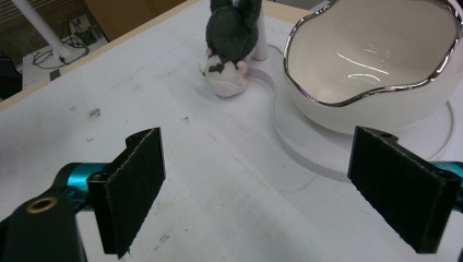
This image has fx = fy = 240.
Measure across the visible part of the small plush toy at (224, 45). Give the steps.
Physical size ≈ 5.2 cm
Edges: (208, 44), (252, 49)
Apparent size = √((252 − 208)² + (49 − 44)²) = 44 px
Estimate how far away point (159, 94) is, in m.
0.35
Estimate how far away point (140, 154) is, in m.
0.08
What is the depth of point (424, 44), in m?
0.19
